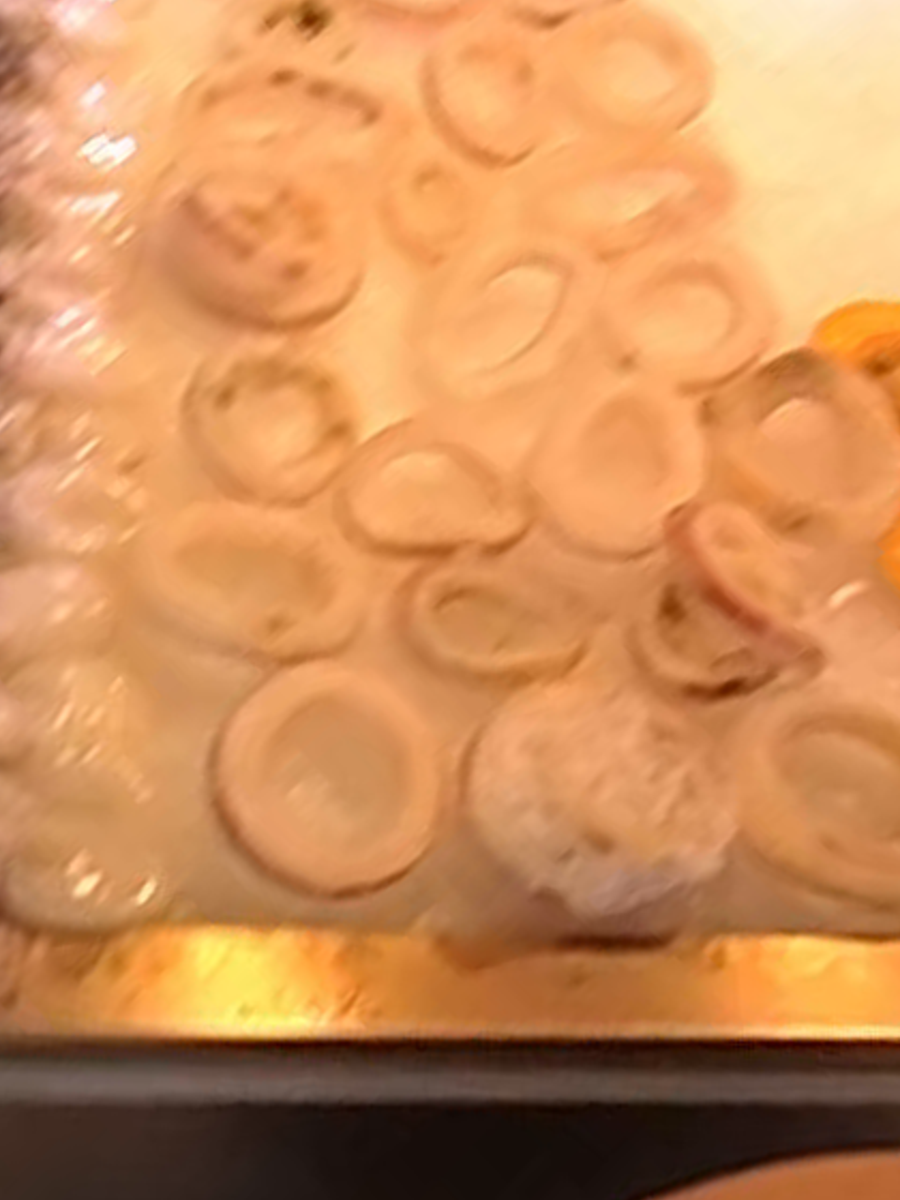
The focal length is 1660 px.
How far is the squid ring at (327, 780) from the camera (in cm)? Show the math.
Edge pixels: (330, 663), (330, 899)
Actual size ≈ 6.2 cm
Size in the image = 899 - 663 = 236 px
Distance from the camera = focal length * actual size / size in the image = 1660 * 6.2 / 236 = 43.6 cm
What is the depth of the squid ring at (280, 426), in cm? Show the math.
Edge pixels: (187, 424), (354, 424)
Actual size ≈ 5.1 cm
Size in the image = 354 - 187 = 167 px
Distance from the camera = focal length * actual size / size in the image = 1660 * 5.1 / 167 = 50.7 cm
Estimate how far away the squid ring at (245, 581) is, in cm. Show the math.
Edge pixels: (138, 550), (361, 614)
Actual size ≈ 6.5 cm
Size in the image = sqrt((361 - 138)^2 + (614 - 550)^2) = 232 px
Distance from the camera = focal length * actual size / size in the image = 1660 * 6.5 / 232 = 46.5 cm
